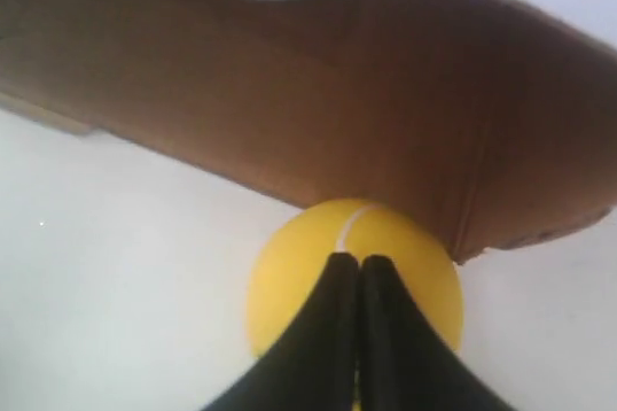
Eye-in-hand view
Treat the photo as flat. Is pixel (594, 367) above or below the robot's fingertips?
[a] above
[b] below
b
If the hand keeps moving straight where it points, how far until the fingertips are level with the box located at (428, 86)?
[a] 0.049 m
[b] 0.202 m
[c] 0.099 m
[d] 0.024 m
c
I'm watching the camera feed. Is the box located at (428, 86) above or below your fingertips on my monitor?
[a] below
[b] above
b
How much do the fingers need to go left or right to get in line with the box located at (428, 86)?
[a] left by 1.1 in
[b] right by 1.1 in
b
